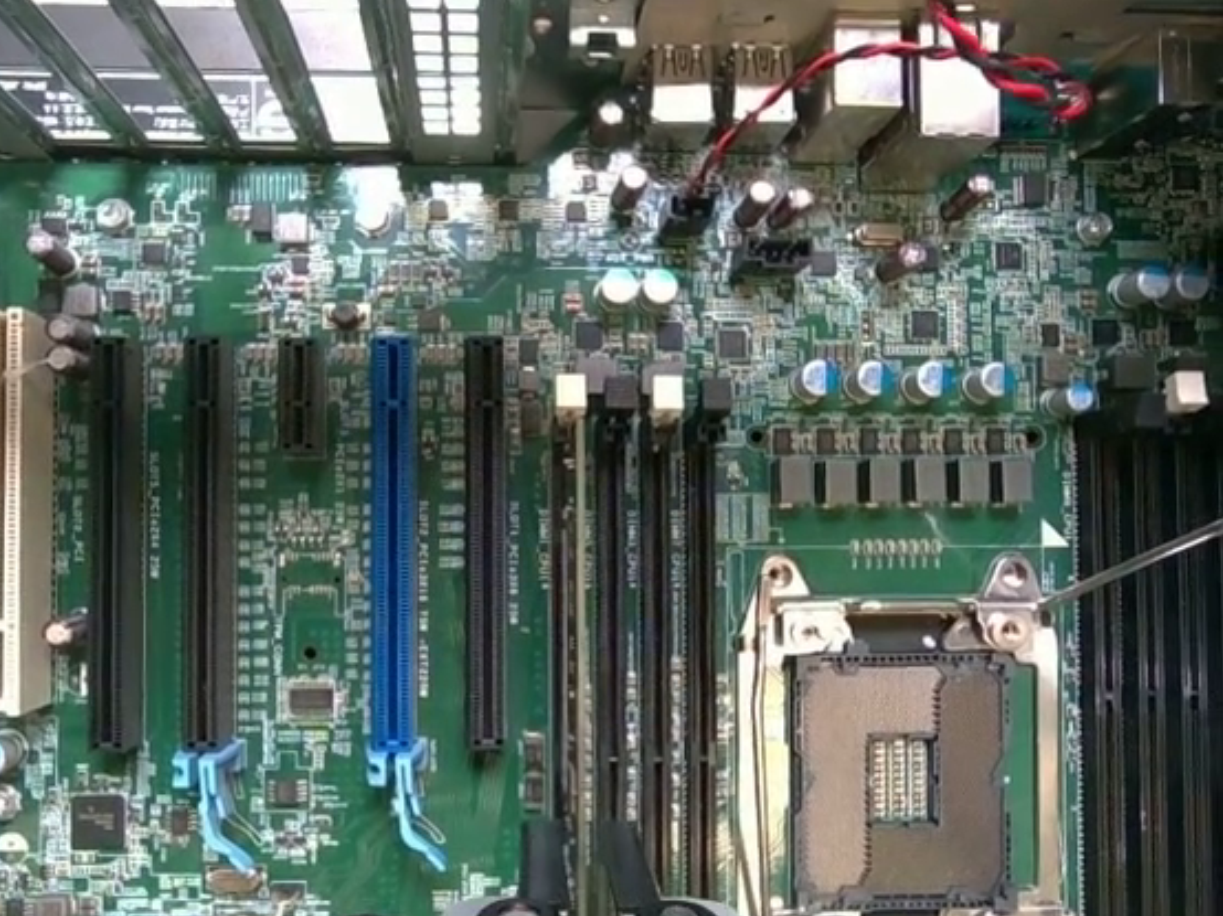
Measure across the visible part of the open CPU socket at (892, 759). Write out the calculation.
True size ≈ 7.7 cm
Opposite edges: (737, 761), (1057, 758)
Size in the image = sqrt((1057 - 737)^2 + (761 - 758)^2) = 320 px
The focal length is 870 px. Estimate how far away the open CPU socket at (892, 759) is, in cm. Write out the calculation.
Depth = focal length * true size / size in the image = 870 * 7.7 / 320 = 20.9 cm
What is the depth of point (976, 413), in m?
0.205
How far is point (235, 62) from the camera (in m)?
0.162
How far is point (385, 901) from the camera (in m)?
0.196
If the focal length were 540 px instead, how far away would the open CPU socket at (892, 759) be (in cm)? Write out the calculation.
Depth = focal length * true size / size in the image = 540 * 7.7 / 320 = 13.0 cm
